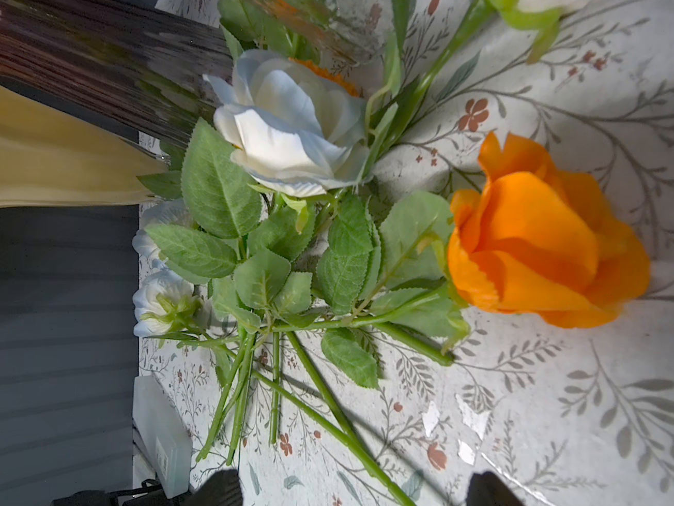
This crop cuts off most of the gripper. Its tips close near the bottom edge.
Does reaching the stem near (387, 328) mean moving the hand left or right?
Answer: Right
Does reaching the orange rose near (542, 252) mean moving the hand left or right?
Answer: Right
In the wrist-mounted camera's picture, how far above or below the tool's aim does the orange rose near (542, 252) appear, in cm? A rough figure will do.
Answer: 5 centimetres up
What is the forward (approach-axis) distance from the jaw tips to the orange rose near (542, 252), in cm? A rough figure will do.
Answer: About 4 centimetres
